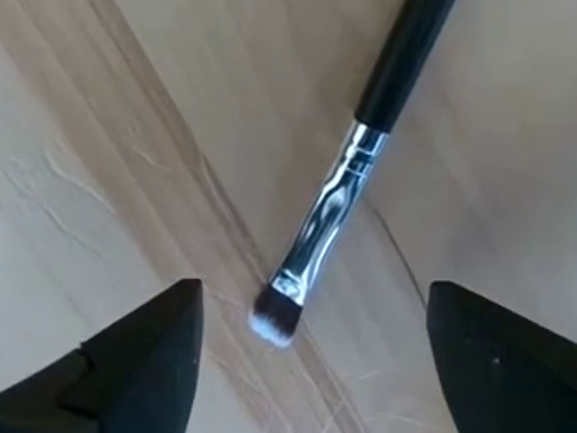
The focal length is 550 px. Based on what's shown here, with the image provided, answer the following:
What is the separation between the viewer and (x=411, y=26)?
0.09m

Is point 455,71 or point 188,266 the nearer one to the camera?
point 455,71

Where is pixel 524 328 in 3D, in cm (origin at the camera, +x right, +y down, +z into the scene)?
(3.6, 1.7, 8.4)

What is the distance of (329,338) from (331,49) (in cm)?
6.4

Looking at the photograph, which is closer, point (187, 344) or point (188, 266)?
point (187, 344)

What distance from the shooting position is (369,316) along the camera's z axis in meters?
0.12

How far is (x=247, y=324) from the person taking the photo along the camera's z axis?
0.13 meters

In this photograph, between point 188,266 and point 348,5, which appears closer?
point 348,5

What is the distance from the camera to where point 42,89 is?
108 millimetres

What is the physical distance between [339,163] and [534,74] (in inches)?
1.52

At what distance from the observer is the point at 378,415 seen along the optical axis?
0.13 metres

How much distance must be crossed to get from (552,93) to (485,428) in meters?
0.06

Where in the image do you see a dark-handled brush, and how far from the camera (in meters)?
(361, 148), 0.103 meters

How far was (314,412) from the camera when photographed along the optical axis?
0.13 metres

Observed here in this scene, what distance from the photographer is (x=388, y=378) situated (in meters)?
0.13

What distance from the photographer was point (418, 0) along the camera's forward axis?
93mm

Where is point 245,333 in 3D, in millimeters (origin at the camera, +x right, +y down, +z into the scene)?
(-10, 27, 127)

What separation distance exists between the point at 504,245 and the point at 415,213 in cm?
2.0
